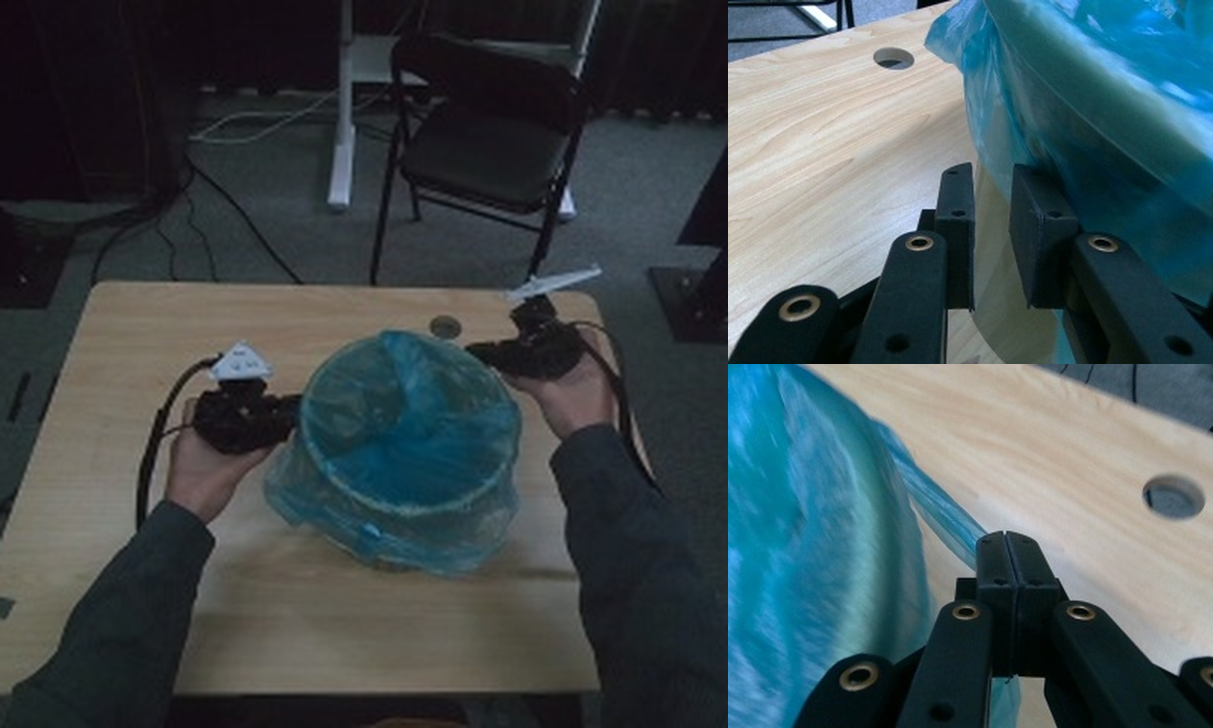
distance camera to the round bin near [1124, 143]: 3.1 inches
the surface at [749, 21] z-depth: 55.3 inches
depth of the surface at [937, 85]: 15.1 inches
